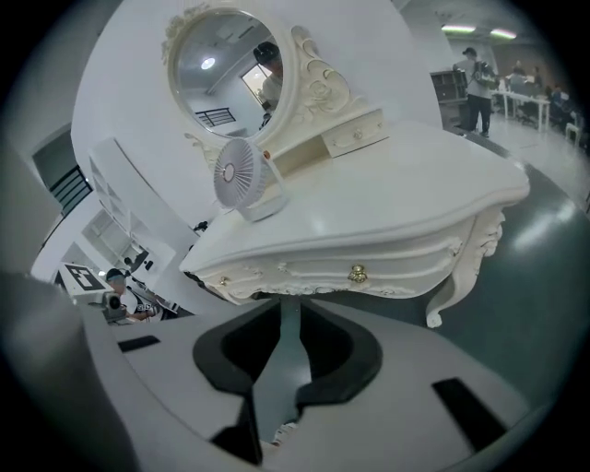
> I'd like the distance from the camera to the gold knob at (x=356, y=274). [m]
Approximately 0.201 m
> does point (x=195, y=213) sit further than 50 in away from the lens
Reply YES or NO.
NO
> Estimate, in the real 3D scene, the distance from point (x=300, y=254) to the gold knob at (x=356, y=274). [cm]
Approximately 9.2 cm
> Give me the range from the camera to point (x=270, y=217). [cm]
Approximately 28.1 cm
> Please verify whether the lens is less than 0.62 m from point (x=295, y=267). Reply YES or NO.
YES
